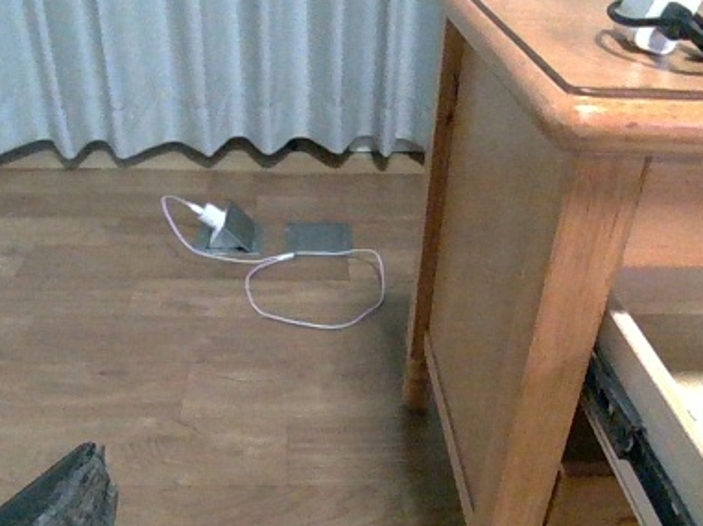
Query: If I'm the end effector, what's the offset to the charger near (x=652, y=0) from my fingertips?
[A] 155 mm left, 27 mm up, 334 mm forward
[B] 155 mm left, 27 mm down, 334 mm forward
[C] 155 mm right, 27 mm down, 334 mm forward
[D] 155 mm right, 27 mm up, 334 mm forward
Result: D
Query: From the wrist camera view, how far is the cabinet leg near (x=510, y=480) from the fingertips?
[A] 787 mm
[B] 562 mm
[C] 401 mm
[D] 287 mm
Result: C
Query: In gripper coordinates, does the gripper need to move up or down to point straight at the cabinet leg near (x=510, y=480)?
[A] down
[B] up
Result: A
